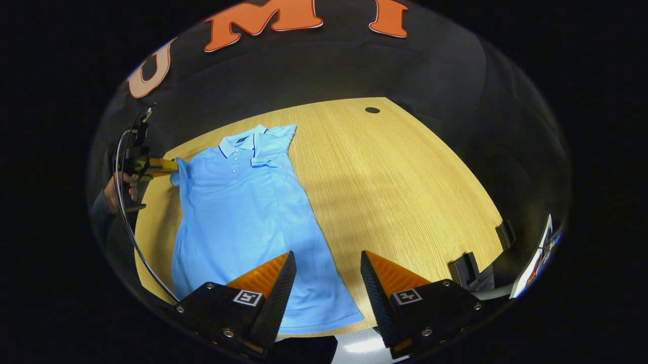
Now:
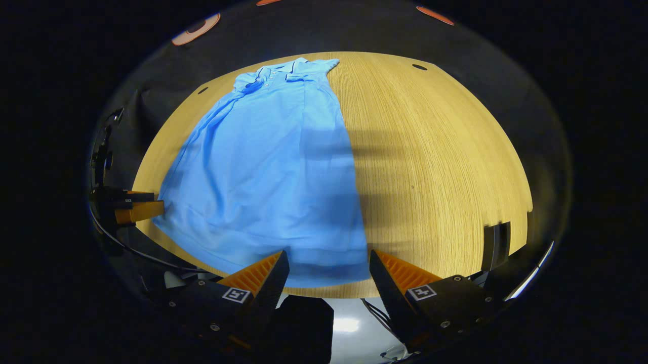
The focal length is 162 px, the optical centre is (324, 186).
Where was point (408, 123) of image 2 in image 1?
[370, 203]
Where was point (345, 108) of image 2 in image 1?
[313, 200]
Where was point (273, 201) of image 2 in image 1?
hidden
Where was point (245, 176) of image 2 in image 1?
hidden
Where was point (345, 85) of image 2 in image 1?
[307, 166]
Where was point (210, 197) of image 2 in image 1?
hidden
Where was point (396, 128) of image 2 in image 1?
[361, 212]
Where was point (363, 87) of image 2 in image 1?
[324, 166]
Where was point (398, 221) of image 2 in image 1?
hidden
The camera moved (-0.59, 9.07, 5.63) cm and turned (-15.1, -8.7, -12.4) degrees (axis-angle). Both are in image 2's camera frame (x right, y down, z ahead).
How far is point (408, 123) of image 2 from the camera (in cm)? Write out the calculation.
In image 1: (370, 203)
Lens distortion: too large to triangulate
Depth ~ 20.1 cm
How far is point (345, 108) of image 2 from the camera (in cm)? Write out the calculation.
In image 1: (313, 200)
Lens distortion: too large to triangulate
Depth ~ 22.5 cm
